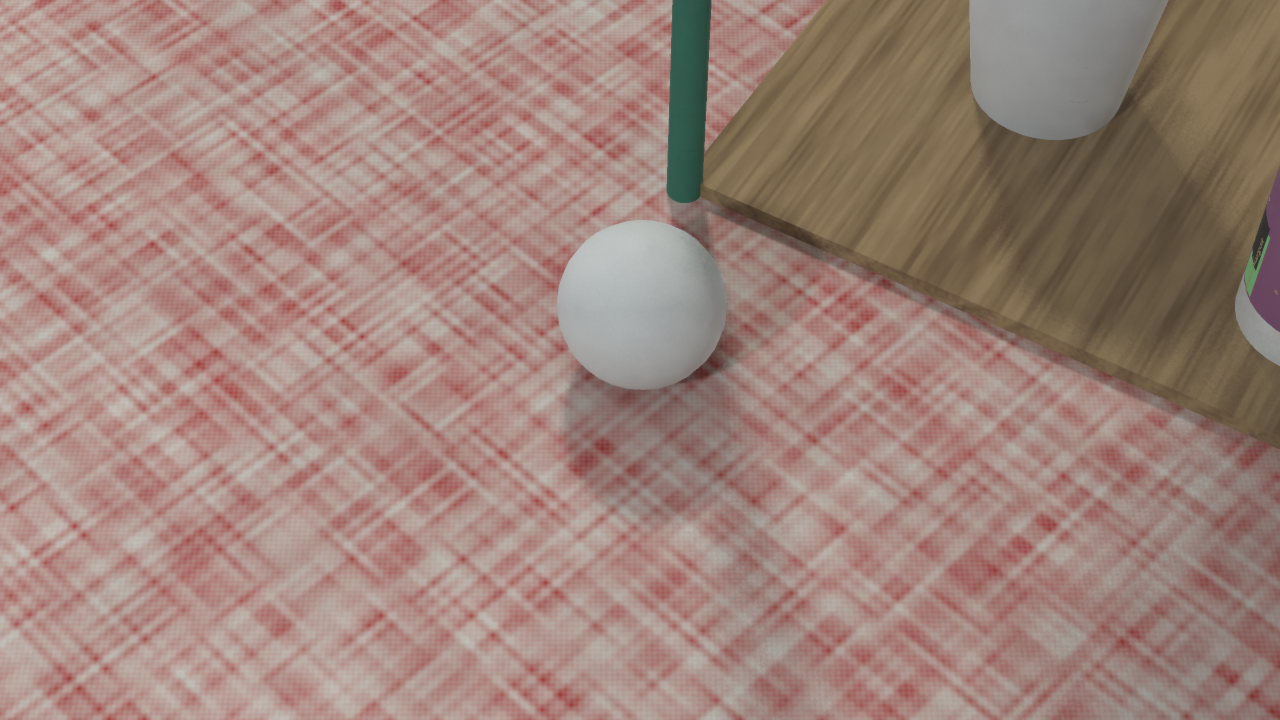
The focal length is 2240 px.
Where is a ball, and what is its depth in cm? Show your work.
Position in the image: (641, 304)
Edges: (642, 220), (642, 389)
Span in pixels = 389 - 220 = 169 px
Physical span ~ 5.5 cm
Depth = focal length * physical span / span in pixels = 2240 * 5.5 / 169 = 72.9 cm
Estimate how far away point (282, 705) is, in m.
0.69
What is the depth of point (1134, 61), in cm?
80.7
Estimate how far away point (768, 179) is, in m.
0.82
